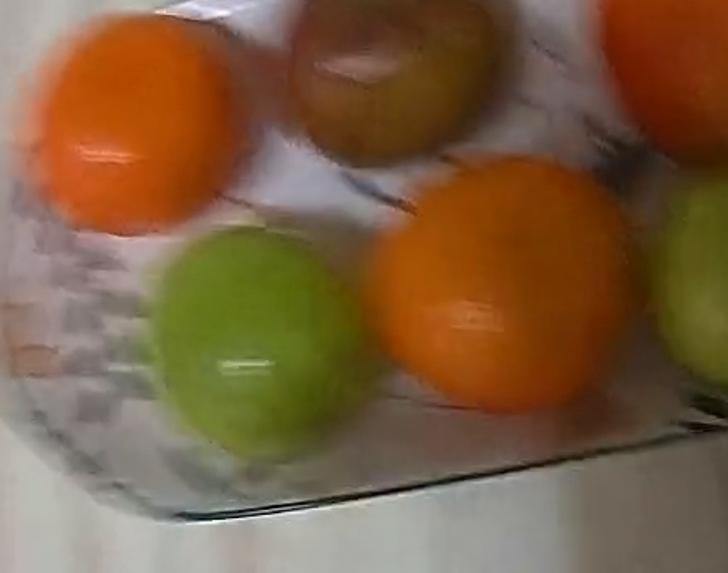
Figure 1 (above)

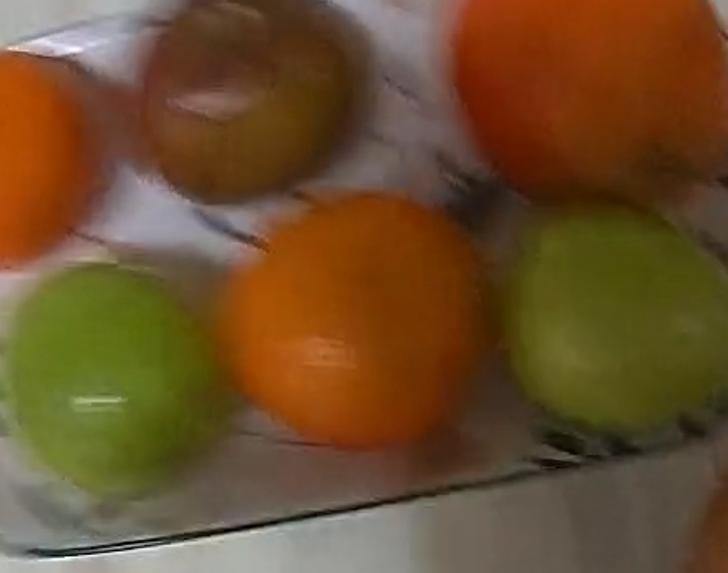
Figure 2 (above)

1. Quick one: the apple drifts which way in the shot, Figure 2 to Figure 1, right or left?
right
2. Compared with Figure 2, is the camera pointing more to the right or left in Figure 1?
left
